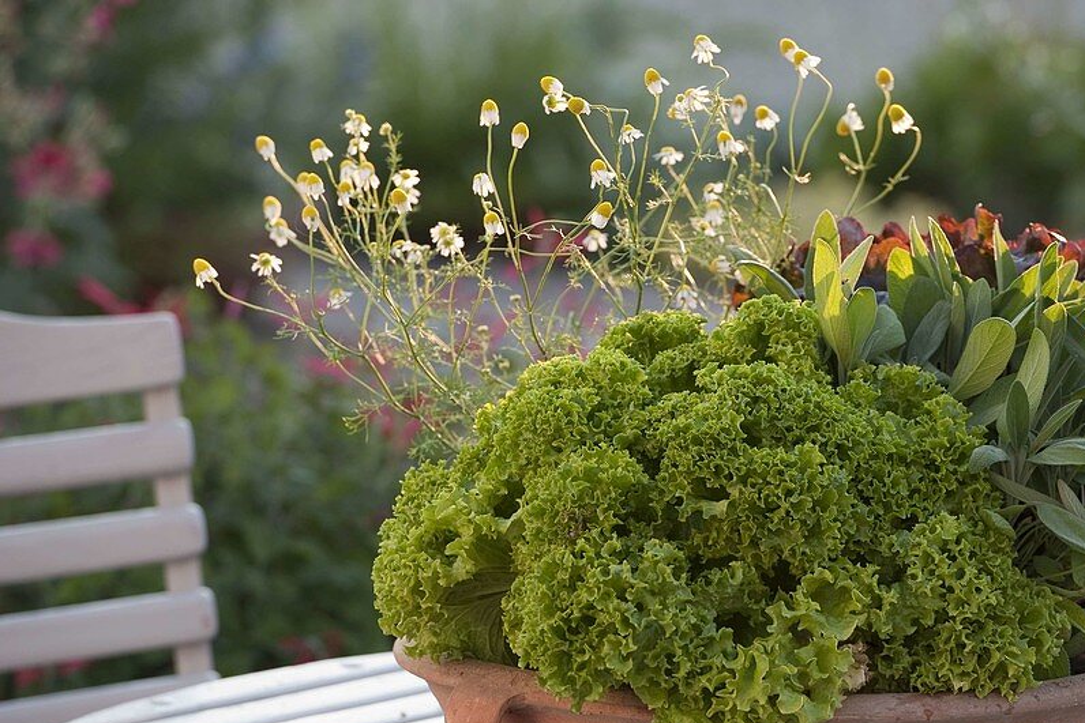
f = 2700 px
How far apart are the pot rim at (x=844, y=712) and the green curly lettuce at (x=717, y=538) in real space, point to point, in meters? 0.11
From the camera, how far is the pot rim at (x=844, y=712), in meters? 1.39
